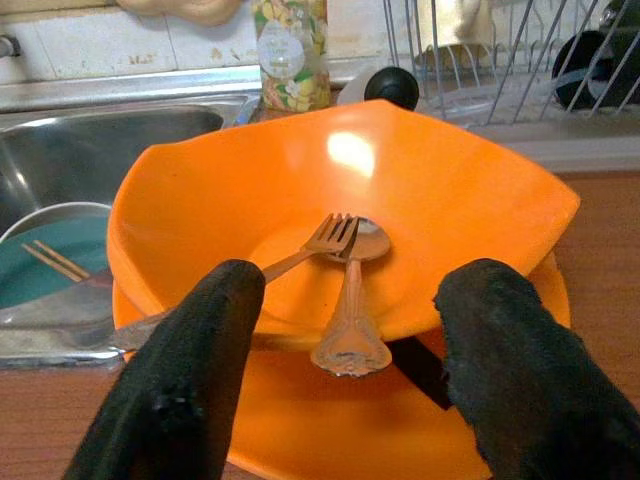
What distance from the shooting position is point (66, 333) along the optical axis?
0.203 metres

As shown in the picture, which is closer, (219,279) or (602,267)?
(219,279)

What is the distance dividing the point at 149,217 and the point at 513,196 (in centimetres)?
16.7

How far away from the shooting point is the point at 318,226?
245mm

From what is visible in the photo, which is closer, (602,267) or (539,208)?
(539,208)

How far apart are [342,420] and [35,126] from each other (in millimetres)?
580

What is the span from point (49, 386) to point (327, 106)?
39.4 centimetres

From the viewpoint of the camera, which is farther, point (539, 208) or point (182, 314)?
point (539, 208)

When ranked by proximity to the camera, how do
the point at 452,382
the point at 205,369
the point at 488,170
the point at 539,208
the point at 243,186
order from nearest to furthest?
the point at 205,369 < the point at 452,382 < the point at 539,208 < the point at 488,170 < the point at 243,186

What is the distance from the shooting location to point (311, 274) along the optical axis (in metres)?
0.215

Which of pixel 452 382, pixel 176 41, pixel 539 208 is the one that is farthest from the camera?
pixel 176 41

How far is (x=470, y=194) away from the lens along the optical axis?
201 mm

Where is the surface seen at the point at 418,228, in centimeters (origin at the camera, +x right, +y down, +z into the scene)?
(5.6, -0.4, 22.1)

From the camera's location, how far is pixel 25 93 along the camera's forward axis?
584mm

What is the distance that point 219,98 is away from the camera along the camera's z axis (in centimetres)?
51.8

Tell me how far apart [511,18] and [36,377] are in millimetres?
598

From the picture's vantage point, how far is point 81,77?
1.930 feet

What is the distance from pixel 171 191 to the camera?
21.3 cm

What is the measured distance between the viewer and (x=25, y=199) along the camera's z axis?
21.20 inches

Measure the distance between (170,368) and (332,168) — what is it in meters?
0.208

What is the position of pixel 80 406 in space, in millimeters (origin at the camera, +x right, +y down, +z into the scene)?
(-102, 74, 173)

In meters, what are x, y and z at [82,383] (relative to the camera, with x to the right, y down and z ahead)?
(-0.107, 0.067, 0.182)

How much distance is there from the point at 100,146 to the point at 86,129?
0.027 m
